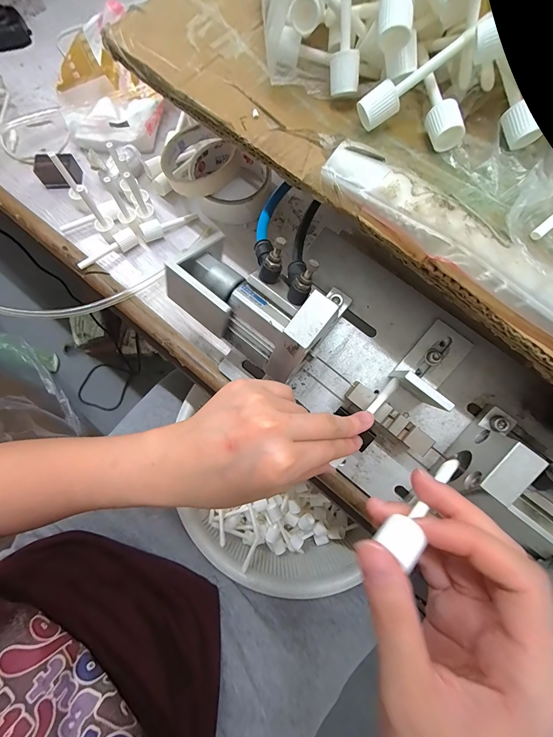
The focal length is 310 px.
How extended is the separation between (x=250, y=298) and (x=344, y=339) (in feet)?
0.31

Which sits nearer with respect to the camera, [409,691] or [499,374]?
[409,691]

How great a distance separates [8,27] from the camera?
15.60 inches

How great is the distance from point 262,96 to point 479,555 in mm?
300

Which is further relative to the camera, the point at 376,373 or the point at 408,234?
the point at 376,373

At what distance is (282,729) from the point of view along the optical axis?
1.100ft

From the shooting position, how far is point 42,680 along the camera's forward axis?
0.654ft

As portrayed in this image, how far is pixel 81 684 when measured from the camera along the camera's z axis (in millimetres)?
213

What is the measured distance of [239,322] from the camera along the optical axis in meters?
0.24

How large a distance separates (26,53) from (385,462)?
661 millimetres

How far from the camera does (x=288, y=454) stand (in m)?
0.17

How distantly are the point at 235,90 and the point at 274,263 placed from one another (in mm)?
126

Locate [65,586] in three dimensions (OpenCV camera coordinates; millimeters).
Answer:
(-193, 199, 287)

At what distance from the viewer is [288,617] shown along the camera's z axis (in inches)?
15.25

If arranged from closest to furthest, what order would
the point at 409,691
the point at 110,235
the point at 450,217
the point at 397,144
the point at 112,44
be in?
the point at 409,691
the point at 450,217
the point at 397,144
the point at 112,44
the point at 110,235

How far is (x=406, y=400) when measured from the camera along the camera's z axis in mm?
265

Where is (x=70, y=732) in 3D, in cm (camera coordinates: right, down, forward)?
(-12.7, 22.4, 19.3)

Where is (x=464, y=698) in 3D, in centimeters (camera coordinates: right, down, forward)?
(7.2, 12.7, 12.1)

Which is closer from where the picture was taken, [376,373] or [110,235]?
[376,373]

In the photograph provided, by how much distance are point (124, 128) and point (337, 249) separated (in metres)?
0.28

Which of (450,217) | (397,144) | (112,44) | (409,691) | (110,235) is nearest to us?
(409,691)

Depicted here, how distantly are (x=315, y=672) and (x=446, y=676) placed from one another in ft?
1.07

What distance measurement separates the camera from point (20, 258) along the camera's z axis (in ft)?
4.18
